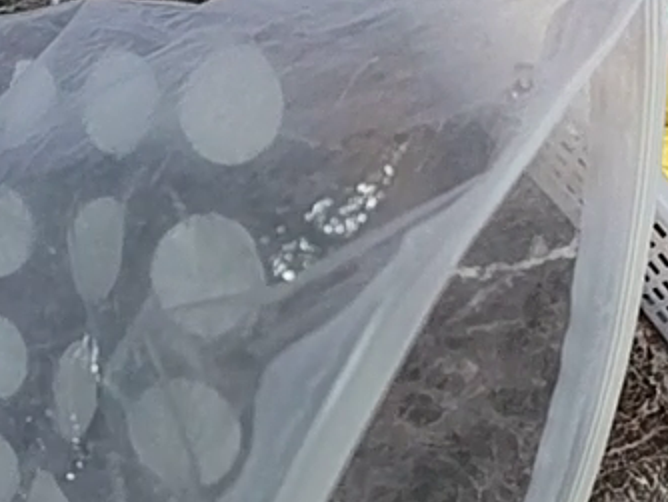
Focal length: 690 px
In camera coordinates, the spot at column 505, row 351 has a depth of 207 millimeters.
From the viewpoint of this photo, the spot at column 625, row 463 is 293 millimeters away.
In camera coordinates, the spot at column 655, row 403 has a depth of 307 millimeters.
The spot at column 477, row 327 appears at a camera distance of 208 millimeters.
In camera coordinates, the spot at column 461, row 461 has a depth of 197 millimeters.
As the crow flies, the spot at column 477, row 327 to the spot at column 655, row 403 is 159 millimeters.
